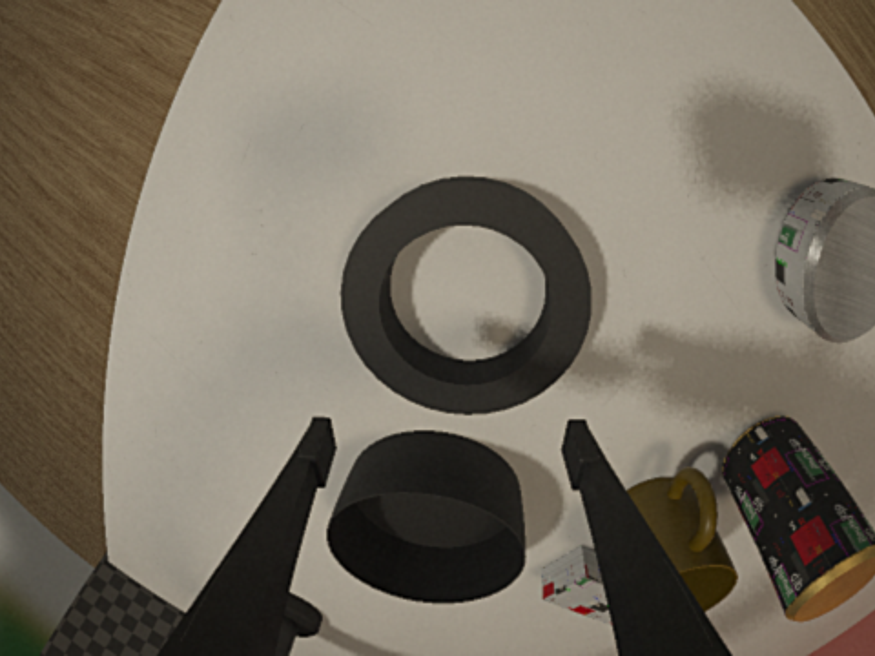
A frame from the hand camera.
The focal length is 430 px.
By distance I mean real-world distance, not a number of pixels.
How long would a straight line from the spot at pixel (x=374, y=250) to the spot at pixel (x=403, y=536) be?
About 0.219 meters.
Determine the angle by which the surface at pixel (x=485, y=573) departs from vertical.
About 1°.
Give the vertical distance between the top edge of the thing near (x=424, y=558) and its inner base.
About 0.048 meters.
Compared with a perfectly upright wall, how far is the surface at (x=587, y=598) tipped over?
About 90°.
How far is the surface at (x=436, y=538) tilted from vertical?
About 88°.
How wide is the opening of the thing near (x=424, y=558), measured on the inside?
About 0.116 meters.
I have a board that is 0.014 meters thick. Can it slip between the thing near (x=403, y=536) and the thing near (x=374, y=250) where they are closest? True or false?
True.
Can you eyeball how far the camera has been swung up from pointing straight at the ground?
About 27°.
